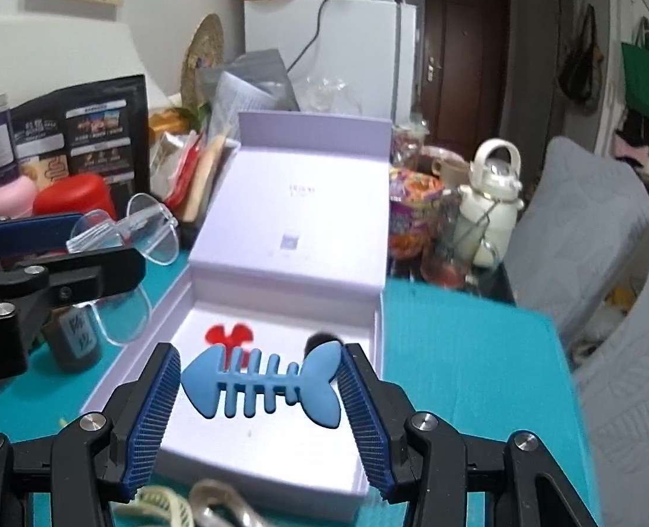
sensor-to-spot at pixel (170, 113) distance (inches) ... 25.0
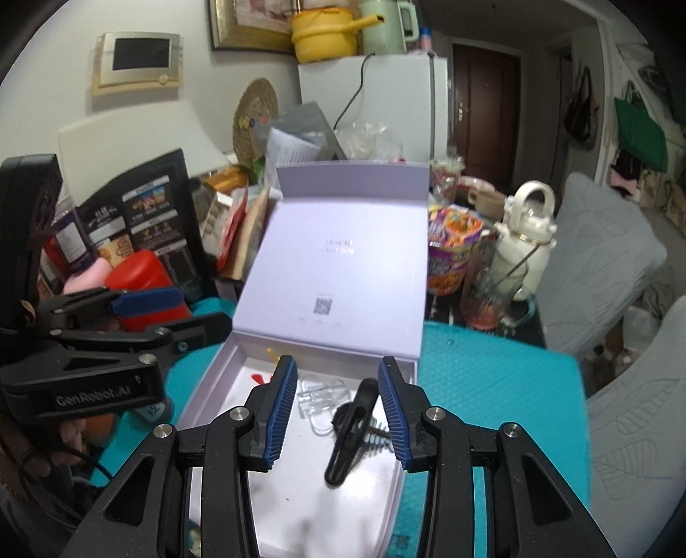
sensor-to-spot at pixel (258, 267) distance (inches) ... 13.2
